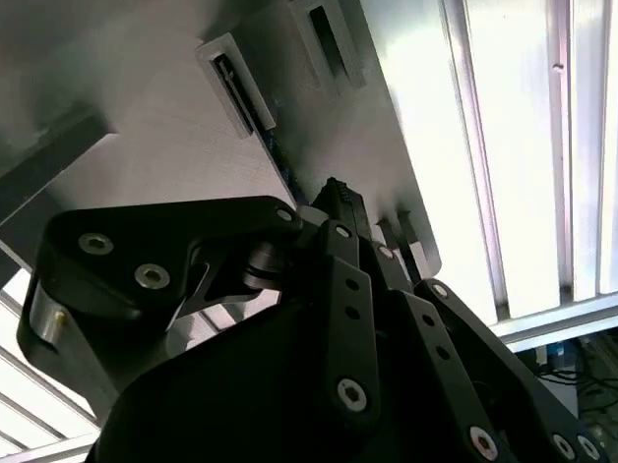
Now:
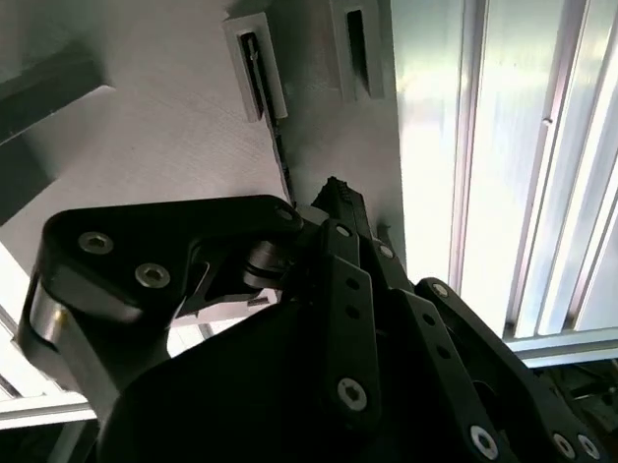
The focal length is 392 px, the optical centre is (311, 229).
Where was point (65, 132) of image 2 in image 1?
[86, 183]
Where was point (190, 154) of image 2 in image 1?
[200, 180]
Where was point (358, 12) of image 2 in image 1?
[320, 8]
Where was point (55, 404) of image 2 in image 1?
hidden
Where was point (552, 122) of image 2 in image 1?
[563, 67]
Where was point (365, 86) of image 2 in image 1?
[347, 77]
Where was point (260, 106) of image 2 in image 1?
[247, 122]
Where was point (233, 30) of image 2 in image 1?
[206, 56]
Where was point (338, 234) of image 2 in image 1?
[337, 235]
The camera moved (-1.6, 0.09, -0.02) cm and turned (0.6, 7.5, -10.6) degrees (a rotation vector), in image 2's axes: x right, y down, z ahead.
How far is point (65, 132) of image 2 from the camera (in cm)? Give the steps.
Match in image 1: (86, 183)
Lens distortion: small
Without the rotation = (86, 183) rotated by (-0.6, -7.5, 10.6) degrees = (26, 134)
Parallax in x = 26 - 65 = -39 px
Pixels from centre = 26 - 311 = -285 px
Depth = (focal length * move right - pixels from centre * move ahead) / parallax = (392 * (-1.6) - (-285) * (-0.02)) / (-39) = (-627.2 - 5.7) / (-39) = -632.9 / (-39) = 16.2 cm
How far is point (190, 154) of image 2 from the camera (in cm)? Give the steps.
Match in image 1: (200, 180)
Lens distortion: small
Without the rotation = (200, 180) rotated by (-0.6, -7.5, 10.6) degrees = (154, 157)
Parallax in x = 154 - 190 = -36 px
Pixels from centre = 154 - 311 = -157 px
Depth = (focal length * move right - pixels from centre * move ahead) / parallax = (392 * (-1.6) - (-157) * (-0.02)) / (-36) = (-627.2 - 3.14) / (-36) = -630.34 / (-36) = 17.5 cm
